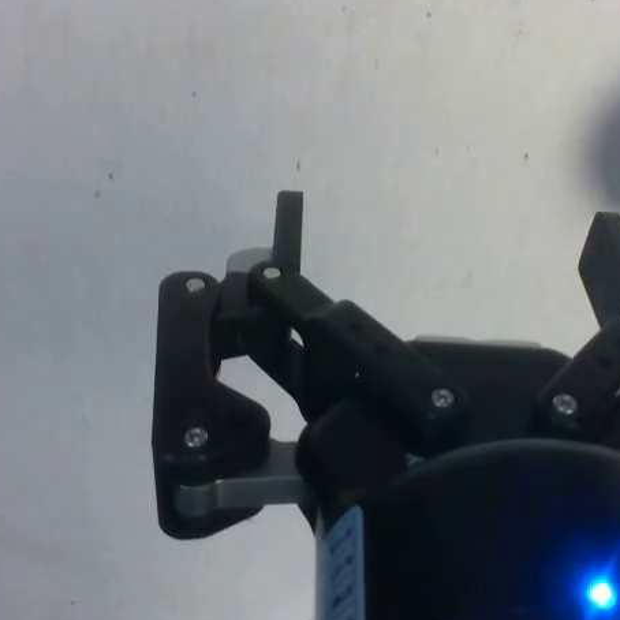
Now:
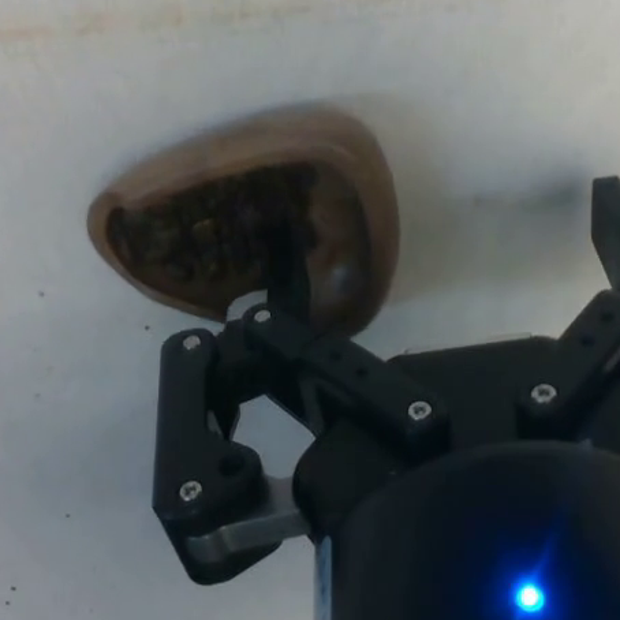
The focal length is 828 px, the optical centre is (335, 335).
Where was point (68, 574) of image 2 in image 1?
[169, 168]
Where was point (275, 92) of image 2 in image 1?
out of view
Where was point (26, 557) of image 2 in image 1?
[138, 143]
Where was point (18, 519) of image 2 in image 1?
[149, 95]
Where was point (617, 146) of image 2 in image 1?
out of view
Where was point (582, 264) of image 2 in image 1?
out of view
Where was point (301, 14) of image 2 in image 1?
out of view
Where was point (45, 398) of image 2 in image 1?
out of view
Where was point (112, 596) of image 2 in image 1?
[198, 201]
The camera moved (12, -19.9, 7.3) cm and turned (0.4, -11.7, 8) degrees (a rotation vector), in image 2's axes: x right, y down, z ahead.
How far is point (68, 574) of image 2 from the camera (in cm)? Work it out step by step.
Same point in image 1: (169, 168)
Lens distortion: small
With the camera's turn undone = (169, 168) rotated by (-0.4, 11.7, -8) degrees = (319, 190)
Shift in y = 190 - 574 = -384 px
Pixels from centre = 190 - 335 = -145 px
Depth = (focal length * move down - pixels from centre * move ahead) / shift = (828 * (-19.9) - (-145) * 7.3) / (-384) = (-16477.2 - (-1058.5)) / (-384) = -15418.7 / (-384) = 40.2 cm
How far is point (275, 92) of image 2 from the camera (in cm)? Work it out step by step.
Same point in image 1: out of view, so can't triangulate
Depth by eye: about 24.1 cm
